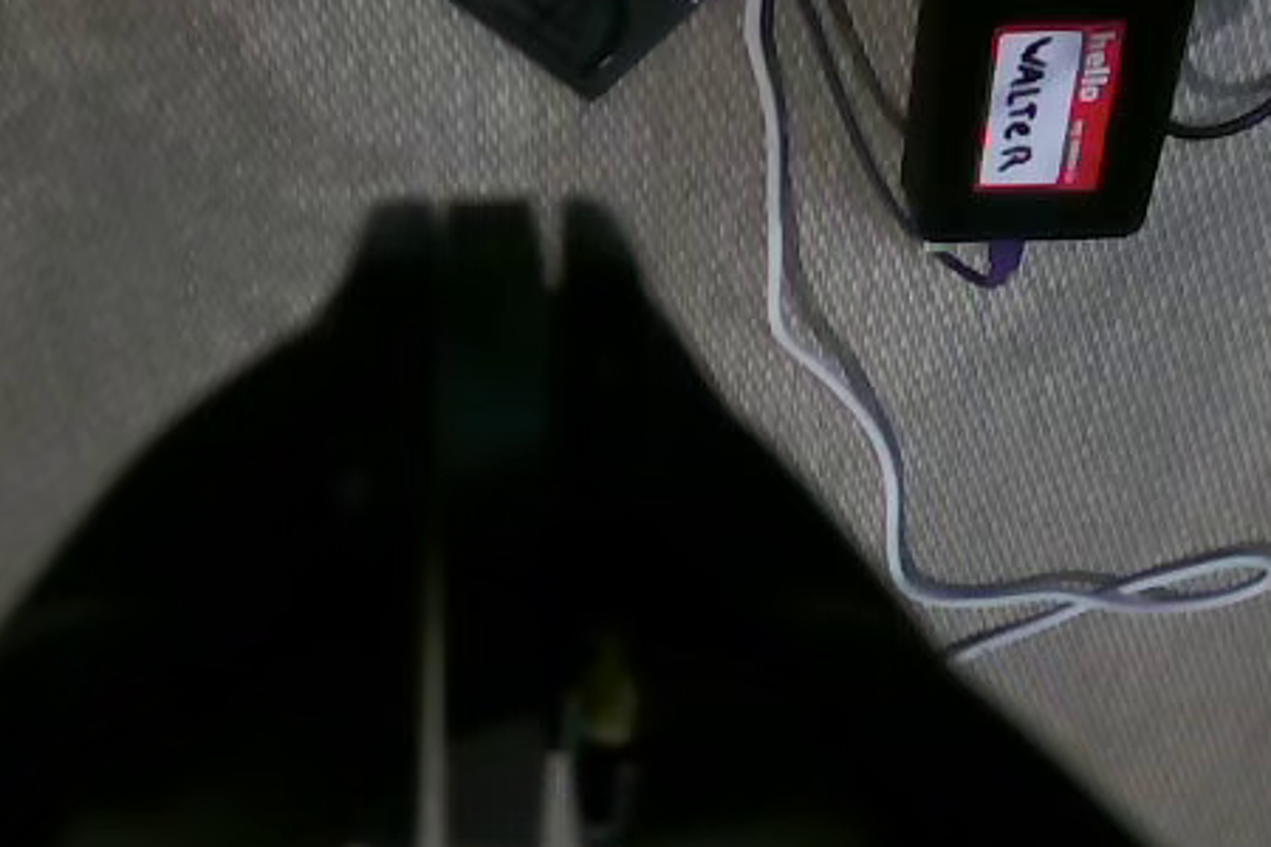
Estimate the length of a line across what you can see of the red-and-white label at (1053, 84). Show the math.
Physical size ~ 6.7 cm
Opposite edges: (1040, 186), (1062, 24)
Size in pixels = sqrt((1062 - 1040)**2 + (186 - 24)**2) = 163 px
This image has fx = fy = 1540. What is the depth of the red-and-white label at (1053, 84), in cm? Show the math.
Depth = focal length * physical size / size in pixels = 1540 * 6.7 / 163 = 63.3 cm
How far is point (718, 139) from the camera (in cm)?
76.5
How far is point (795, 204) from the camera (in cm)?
79.2
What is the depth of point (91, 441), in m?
0.901
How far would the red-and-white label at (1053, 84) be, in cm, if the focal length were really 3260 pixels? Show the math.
Depth = focal length * physical size / size in pixels = 3260 * 6.7 / 163 = 134.0 cm
